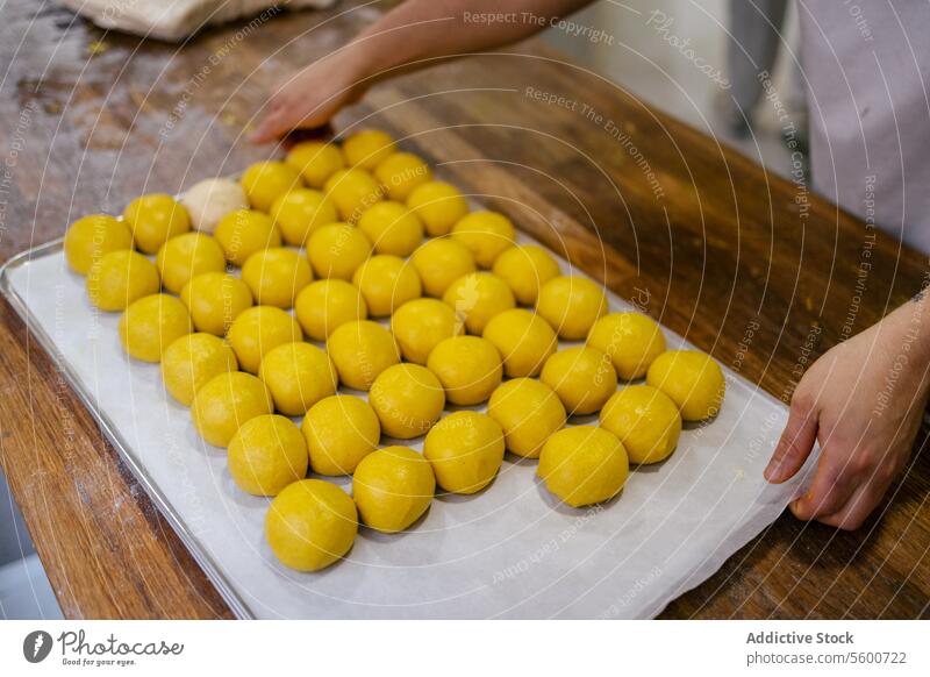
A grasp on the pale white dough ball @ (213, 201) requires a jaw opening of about 2 inches.
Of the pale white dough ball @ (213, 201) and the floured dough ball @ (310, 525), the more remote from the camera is the pale white dough ball.
